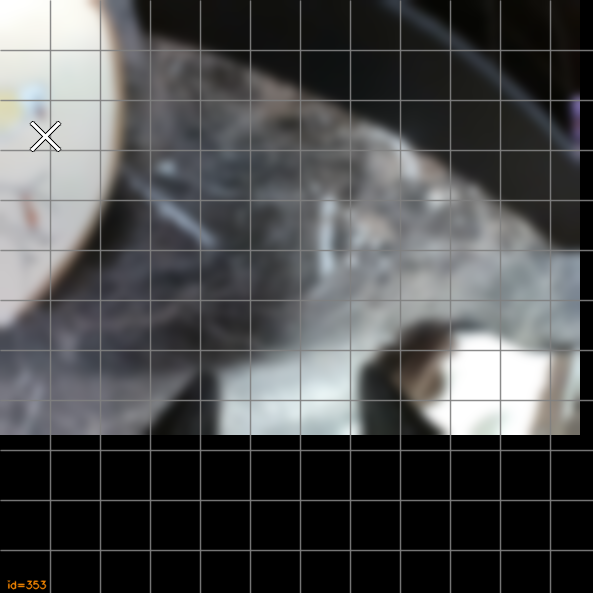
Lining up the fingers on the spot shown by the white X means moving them 11.3cm to the left and 7.3cm up.
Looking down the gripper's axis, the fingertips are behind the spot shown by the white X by 5.8cm.
